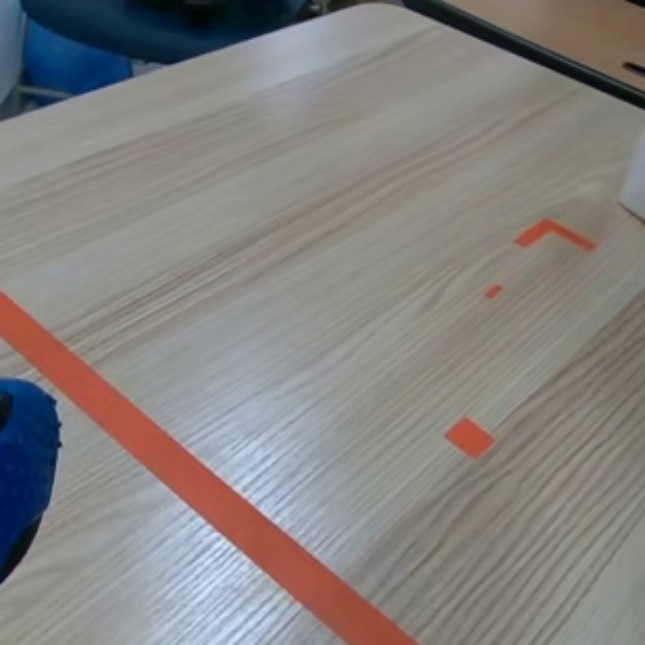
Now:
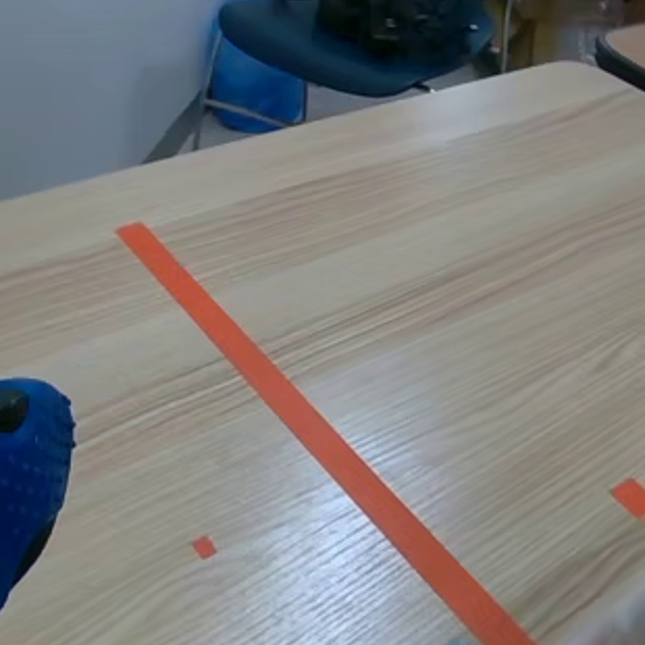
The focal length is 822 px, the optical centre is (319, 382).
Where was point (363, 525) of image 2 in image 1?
[180, 512]
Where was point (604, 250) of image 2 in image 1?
[421, 188]
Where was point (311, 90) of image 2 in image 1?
[135, 67]
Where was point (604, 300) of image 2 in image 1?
[424, 239]
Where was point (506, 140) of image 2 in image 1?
[313, 87]
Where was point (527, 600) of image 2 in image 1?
[366, 563]
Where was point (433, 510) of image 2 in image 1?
[258, 484]
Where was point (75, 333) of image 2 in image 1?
out of view
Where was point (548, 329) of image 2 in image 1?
[368, 276]
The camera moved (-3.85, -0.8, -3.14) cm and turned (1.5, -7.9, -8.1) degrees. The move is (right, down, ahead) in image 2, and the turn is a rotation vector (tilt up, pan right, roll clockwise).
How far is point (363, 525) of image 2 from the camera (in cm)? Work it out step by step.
Same point in image 1: (180, 512)
Lens distortion: small
With the camera's turn undone = (180, 512) rotated by (-1.5, 7.9, 8.1) degrees = (276, 519)
Parallax in x = 276 − 363 = -87 px
Pixels from centre = 276 − 319 = -43 px
Depth = (focal length × move right − pixels from centre × move ahead) / parallax = (822 × (-3.85) − (-43) × (-3.14)) / (-87) = (-3164.7 − 135.02) / (-87) = -3299.72 / (-87) = 37.9 cm
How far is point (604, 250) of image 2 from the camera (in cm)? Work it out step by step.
Same point in image 1: (421, 188)
Lens distortion: small
With the camera's turn undone = (421, 188) rotated by (-1.5, 7.9, 8.1) degrees = (563, 230)
Parallax in x = 563 − 604 = -41 px
Pixels from centre = 563 − 319 = 244 px
Depth = (focal length × move right − pixels from centre × move ahead) / parallax = (822 × (-3.85) − 244 × (-3.14)) / (-41) = (-3164.7 − (-766.16)) / (-41) = -2398.54 / (-41) = 58.5 cm
